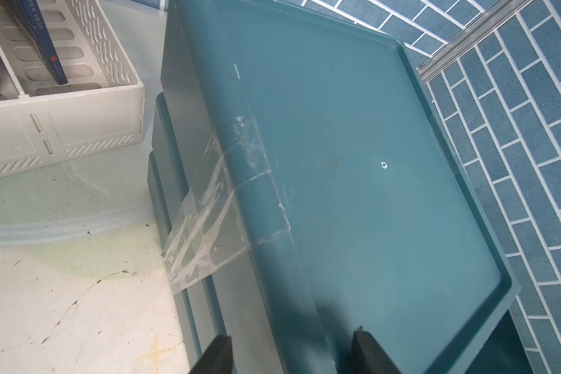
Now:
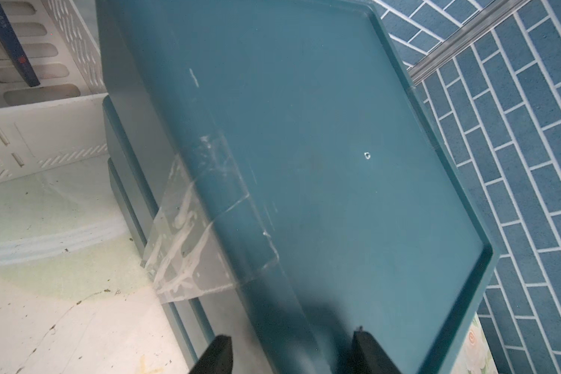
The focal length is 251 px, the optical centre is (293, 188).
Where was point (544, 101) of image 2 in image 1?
[550, 98]
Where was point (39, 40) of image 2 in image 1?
[67, 44]
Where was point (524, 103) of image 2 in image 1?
[529, 101]
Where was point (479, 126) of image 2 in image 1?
[485, 125]
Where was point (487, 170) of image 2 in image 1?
[494, 168]
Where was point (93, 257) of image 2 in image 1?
[113, 240]
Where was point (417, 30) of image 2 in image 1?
[420, 33]
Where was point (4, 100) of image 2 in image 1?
[36, 96]
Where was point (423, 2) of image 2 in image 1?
[425, 6]
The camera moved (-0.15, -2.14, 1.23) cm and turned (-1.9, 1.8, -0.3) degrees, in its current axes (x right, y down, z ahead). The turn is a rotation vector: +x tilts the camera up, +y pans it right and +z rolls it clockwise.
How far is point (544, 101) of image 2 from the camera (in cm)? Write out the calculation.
In image 1: (550, 98)
Lens distortion: small
Without the rotation = (550, 98) rotated by (1.9, -1.8, 0.3) degrees = (538, 93)
Disparity in y = 93 - 101 = -8 px, too small to triangulate
Estimated depth: about 51.1 cm
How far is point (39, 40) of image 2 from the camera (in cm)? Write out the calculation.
In image 1: (67, 44)
Lens distortion: small, but non-square pixels can throw off triangulation
Estimated depth: about 26.7 cm
